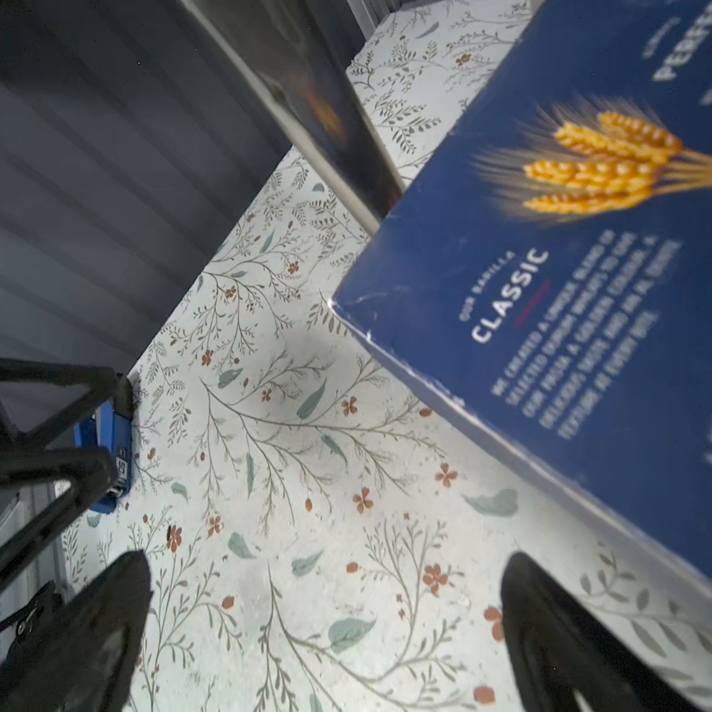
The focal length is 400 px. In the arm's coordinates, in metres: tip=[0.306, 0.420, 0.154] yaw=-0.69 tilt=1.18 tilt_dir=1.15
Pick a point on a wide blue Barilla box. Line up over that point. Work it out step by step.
Wide blue Barilla box: at (670, 295)
Where the gripper would land: (483, 615)
Error right in the picture ≈ 0.085 m
Error up in the picture ≈ 0.040 m
Picture right, in the arm's axes = (cos(yaw), sin(yaw)) = (cos(-0.69), sin(-0.69)) = (0.771, -0.637)
Picture up, in the arm's axes = (-sin(yaw), cos(yaw)) = (0.637, 0.771)
Move = error right * picture right + error up * picture up = 0.085 * (0.771, -0.637) + 0.040 * (0.637, 0.771) = (0.091, -0.023) m
Target = tip + move = (0.306, 0.420) + (0.091, -0.023) = (0.397, 0.397) m
Distance to move = sqrt(0.091^2 + (-0.023)^2) = 0.094 m
Already lined up (within 0.02 m)? 0.094 >= 0.02, so no
